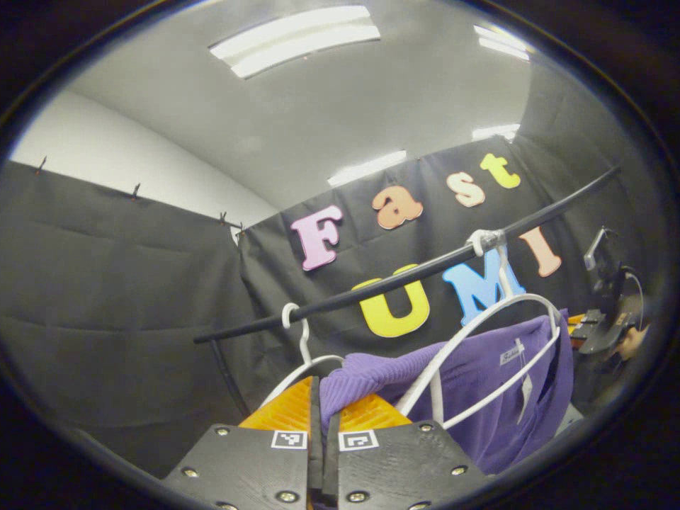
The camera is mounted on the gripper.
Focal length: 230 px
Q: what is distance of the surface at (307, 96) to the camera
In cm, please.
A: 142.8 centimetres
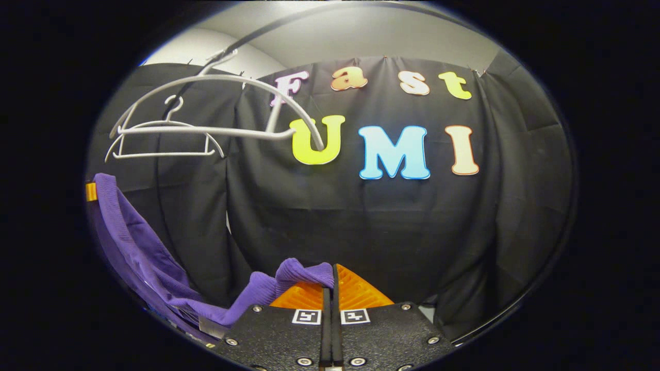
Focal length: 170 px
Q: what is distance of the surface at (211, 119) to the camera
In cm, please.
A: 83.8 centimetres
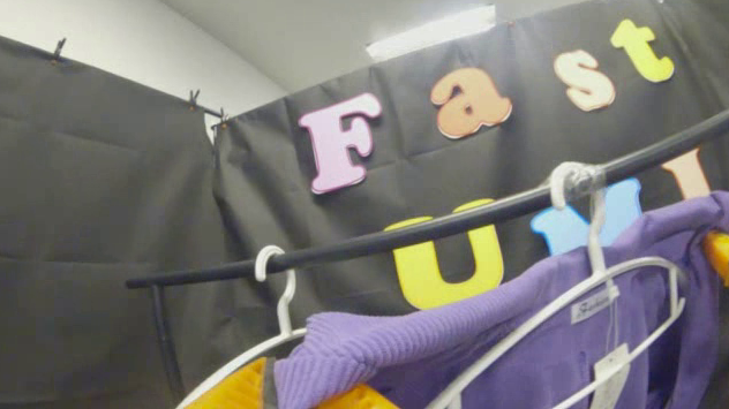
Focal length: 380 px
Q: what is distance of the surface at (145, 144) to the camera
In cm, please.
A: 96.9 centimetres
